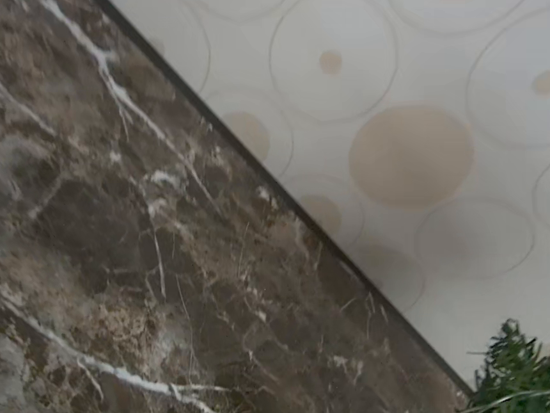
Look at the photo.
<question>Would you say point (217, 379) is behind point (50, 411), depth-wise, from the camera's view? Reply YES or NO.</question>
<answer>YES</answer>
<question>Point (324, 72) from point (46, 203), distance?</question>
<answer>24.3 centimeters</answer>
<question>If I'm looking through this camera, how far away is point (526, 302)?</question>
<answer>48.0 centimeters</answer>
